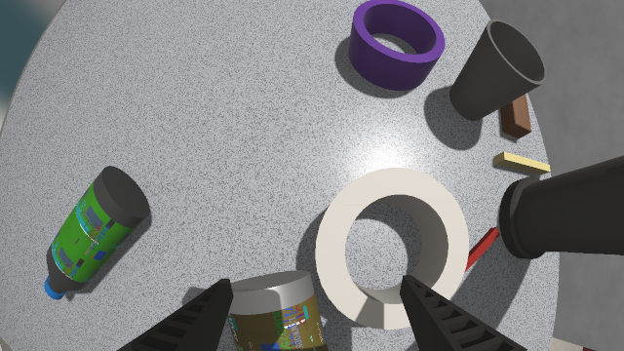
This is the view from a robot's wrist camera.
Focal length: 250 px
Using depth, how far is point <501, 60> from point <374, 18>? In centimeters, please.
14.6 cm
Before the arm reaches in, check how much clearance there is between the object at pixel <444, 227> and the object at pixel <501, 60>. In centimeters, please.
10.2 cm
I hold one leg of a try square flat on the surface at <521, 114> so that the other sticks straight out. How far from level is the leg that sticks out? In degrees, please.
90 degrees
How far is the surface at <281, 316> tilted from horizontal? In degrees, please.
21 degrees
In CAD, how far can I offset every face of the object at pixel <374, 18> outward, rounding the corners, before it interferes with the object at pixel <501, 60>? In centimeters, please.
2.6 cm
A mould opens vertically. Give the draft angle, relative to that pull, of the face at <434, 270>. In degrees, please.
0 degrees
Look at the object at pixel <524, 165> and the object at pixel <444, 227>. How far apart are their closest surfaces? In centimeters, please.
10.0 cm
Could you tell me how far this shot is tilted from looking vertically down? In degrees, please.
13 degrees
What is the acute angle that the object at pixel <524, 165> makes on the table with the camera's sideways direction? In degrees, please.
8 degrees
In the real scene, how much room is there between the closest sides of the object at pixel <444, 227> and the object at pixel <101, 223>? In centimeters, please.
15.2 cm
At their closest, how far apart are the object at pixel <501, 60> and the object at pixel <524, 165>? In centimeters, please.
4.2 cm
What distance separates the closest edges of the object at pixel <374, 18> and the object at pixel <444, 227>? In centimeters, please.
9.8 cm
